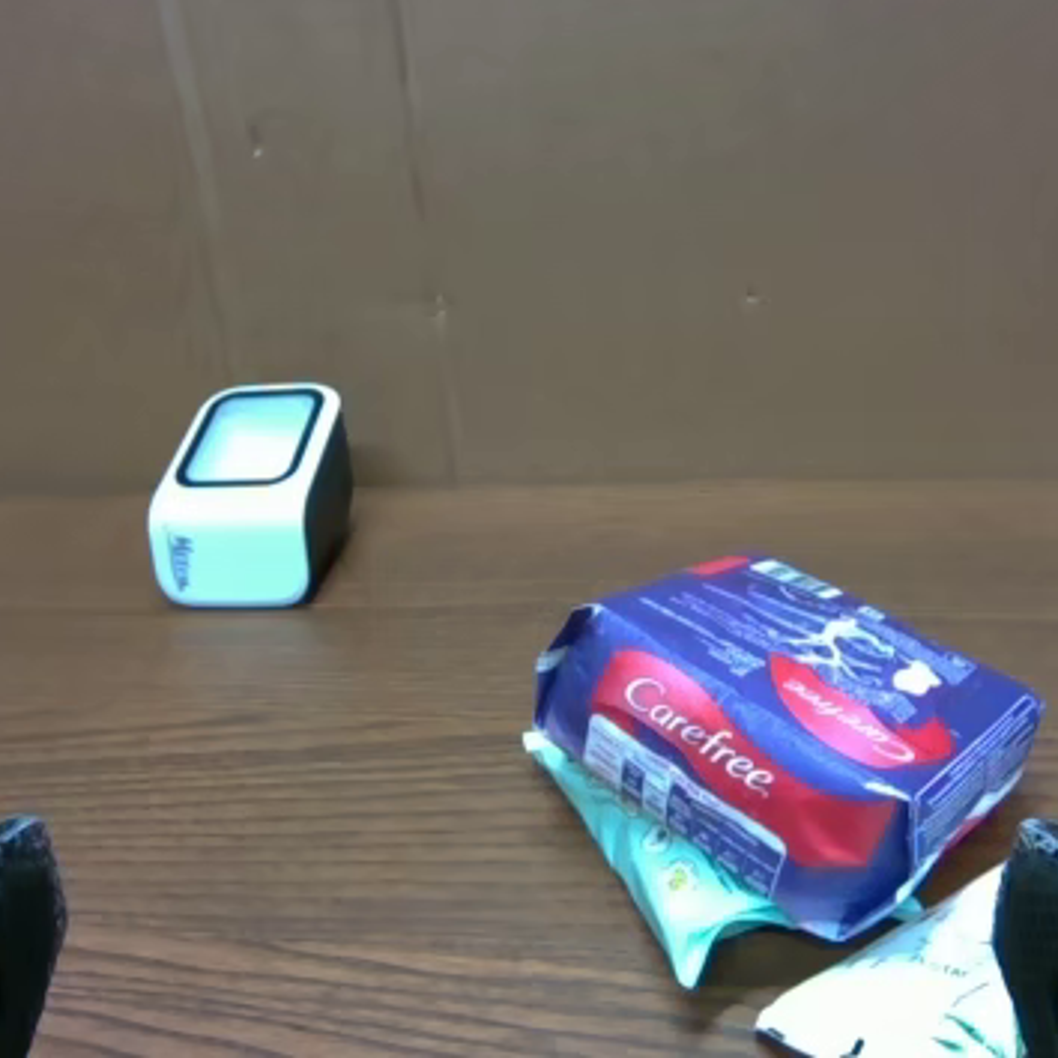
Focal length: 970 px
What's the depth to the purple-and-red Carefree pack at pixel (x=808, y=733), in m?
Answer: around 0.271 m
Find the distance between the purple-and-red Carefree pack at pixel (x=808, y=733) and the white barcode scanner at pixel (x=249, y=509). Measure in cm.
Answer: around 33.4 cm
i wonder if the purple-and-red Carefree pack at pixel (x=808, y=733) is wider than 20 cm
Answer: no
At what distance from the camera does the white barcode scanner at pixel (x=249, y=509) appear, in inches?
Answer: around 20.1 in
